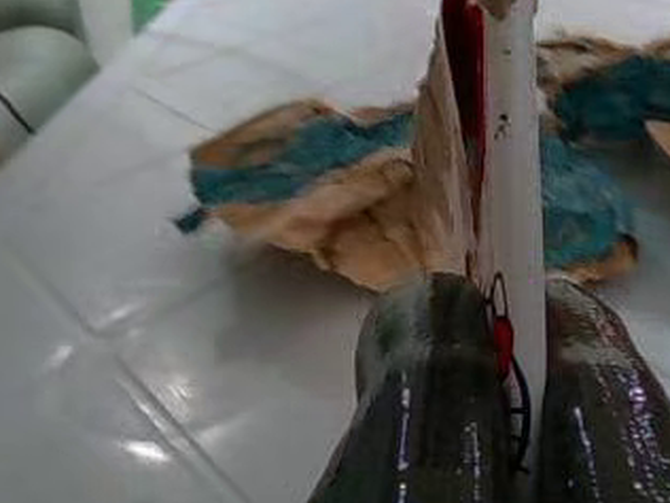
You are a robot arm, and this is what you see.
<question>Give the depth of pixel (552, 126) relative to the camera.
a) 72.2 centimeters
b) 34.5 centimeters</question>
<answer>b)</answer>
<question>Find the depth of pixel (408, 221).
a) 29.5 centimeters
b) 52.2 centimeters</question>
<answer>a)</answer>
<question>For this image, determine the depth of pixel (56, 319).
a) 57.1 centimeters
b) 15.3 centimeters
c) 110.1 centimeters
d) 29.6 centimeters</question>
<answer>d)</answer>
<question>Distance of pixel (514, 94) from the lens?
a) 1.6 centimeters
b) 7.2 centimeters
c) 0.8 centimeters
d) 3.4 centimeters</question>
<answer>b)</answer>
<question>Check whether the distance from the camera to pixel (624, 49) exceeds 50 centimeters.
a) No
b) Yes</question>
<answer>a)</answer>
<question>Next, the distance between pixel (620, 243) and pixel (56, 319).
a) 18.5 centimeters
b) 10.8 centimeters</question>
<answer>a)</answer>
